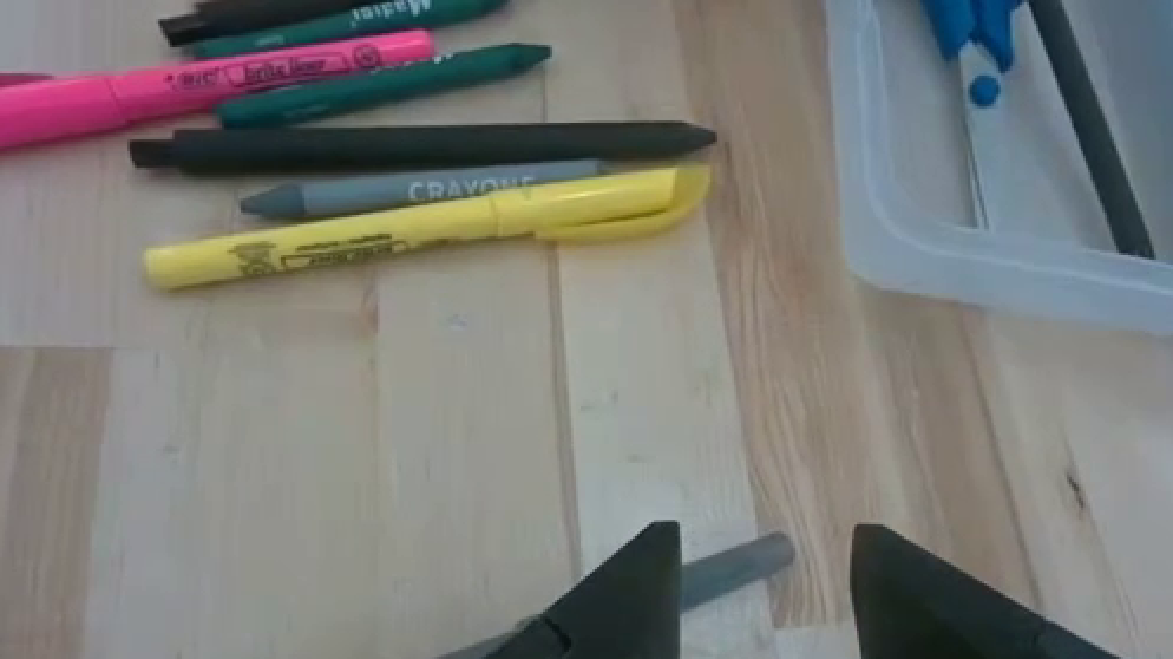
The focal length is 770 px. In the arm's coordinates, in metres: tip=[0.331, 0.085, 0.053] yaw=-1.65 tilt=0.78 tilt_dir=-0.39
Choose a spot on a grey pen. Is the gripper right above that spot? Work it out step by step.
Grey pen: at (732, 570)
Going straight down, the gripper lands at: (652, 617)
Gap right in the picture ≈ 0.019 m
Gap up in the picture ≈ 0.012 m
Picture right, in the arm's axes = (cos(yaw), sin(yaw)) = (cos(-1.65), sin(-1.65)) = (-0.079, -0.997)
Picture up, in the arm's axes = (-sin(yaw), cos(yaw)) = (0.997, -0.079)
Move = gap right * picture right + gap up * picture up = 0.019 * (-0.079, -0.997) + 0.012 * (0.997, -0.079) = (0.010, -0.020) m
New position = tip + move = (0.331, 0.085) + (0.010, -0.020) = (0.341, 0.065) m
Length of the move = sqrt(0.010^2 + (-0.020)^2) = 0.022 m
Lined up (within 0.02 m)? 0.022 >= 0.02, so no
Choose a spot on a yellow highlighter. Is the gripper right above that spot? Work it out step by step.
Yellow highlighter: at (423, 227)
Going straight down, the gripper lands at: (652, 617)
Gap right in the picture ≈ -0.060 m
Gap up in the picture ≈ 0.090 m
Picture right, in the arm's axes = (cos(yaw), sin(yaw)) = (cos(-1.65), sin(-1.65)) = (-0.079, -0.997)
Picture up, in the arm's axes = (-sin(yaw), cos(yaw)) = (0.997, -0.079)
Move = gap right * picture right + gap up * picture up = -0.060 * (-0.079, -0.997) + 0.090 * (0.997, -0.079) = (0.094, 0.053) m
New position = tip + move = (0.331, 0.085) + (0.094, 0.053) = (0.425, 0.138) m
Length of the move = sqrt(0.094^2 + 0.053^2) = 0.108 m
Lined up (within 0.02 m)? 0.108 >= 0.02, so no
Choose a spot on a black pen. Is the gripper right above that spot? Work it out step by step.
Black pen: at (423, 152)
Going straight down, the gripper lands at: (652, 617)
Gap right in the picture ≈ -0.063 m
Gap up in the picture ≈ 0.115 m
Picture right, in the arm's axes = (cos(yaw), sin(yaw)) = (cos(-1.65), sin(-1.65)) = (-0.079, -0.997)
Picture up, in the arm's axes = (-sin(yaw), cos(yaw)) = (0.997, -0.079)
Move = gap right * picture right + gap up * picture up = -0.063 * (-0.079, -0.997) + 0.115 * (0.997, -0.079) = (0.120, 0.054) m
New position = tip + move = (0.331, 0.085) + (0.120, 0.054) = (0.451, 0.139) m
Length of the move = sqrt(0.120^2 + 0.054^2) = 0.132 m
Lined up (within 0.02 m)? 0.132 >= 0.02, so no
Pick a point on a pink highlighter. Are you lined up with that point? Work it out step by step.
Pink highlighter: at (173, 107)
Going straight down, the gripper lands at: (652, 617)
Gap right in the picture ≈ -0.119 m
Gap up in the picture ≈ 0.113 m
Picture right, in the arm's axes = (cos(yaw), sin(yaw)) = (cos(-1.65), sin(-1.65)) = (-0.079, -0.997)
Picture up, in the arm's axes = (-sin(yaw), cos(yaw)) = (0.997, -0.079)
Move = gap right * picture right + gap up * picture up = -0.119 * (-0.079, -0.997) + 0.113 * (0.997, -0.079) = (0.122, 0.110) m
New position = tip + move = (0.331, 0.085) + (0.122, 0.110) = (0.453, 0.195) m
Length of the move = sqrt(0.122^2 + 0.110^2) = 0.164 m
Lined up (within 0.02 m)? 0.164 >= 0.02, so no
